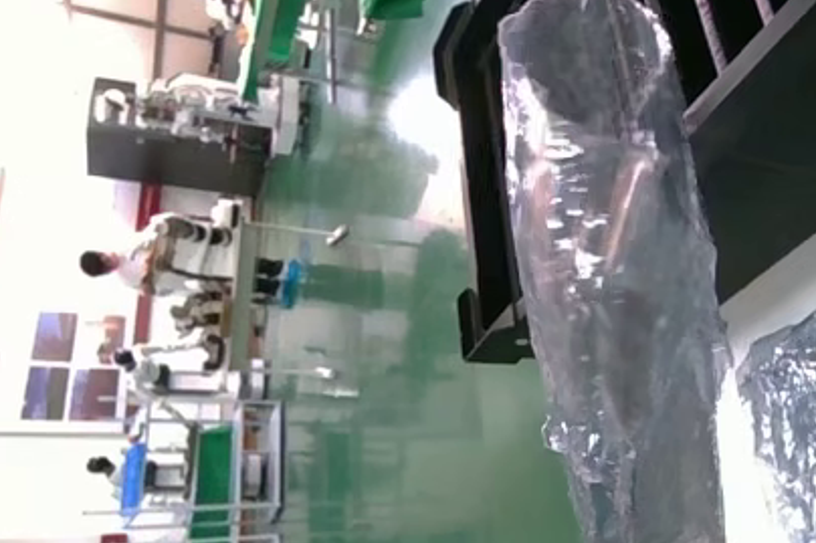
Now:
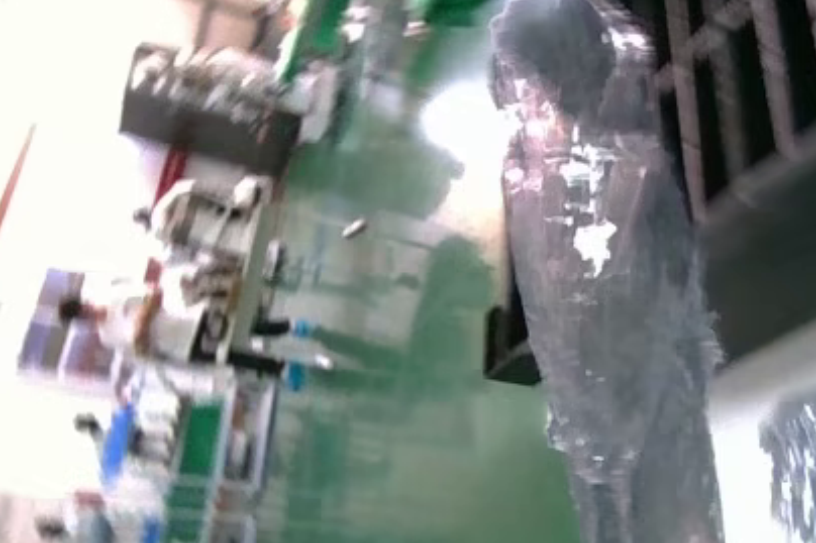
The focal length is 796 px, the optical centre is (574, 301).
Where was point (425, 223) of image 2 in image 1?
[406, 220]
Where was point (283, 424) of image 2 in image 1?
[295, 439]
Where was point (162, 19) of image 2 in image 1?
[114, 51]
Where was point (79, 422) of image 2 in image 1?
[93, 466]
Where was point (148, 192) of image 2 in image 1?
[127, 229]
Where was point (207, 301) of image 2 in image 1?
[200, 328]
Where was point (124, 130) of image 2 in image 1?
[93, 172]
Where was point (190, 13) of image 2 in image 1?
[142, 41]
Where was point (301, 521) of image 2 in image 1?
[325, 532]
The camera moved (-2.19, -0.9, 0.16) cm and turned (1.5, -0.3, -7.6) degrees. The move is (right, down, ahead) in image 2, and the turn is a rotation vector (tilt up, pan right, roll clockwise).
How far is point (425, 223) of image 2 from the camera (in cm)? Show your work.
In image 1: (406, 220)
Lens distortion: small
Without the rotation = (406, 220) rotated by (-1.5, 0.3, 7.6) degrees = (422, 220)
Disparity in x = 422 - 425 = -3 px, too small to triangulate
Depth ≈ 444.0 cm
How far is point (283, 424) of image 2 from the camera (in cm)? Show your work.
In image 1: (295, 439)
Lens distortion: small
Without the rotation = (295, 439) rotated by (-1.5, 0.3, 7.6) degrees = (281, 422)
Disparity in x = 281 - 283 = -2 px, too small to triangulate
Depth ≈ 654.4 cm
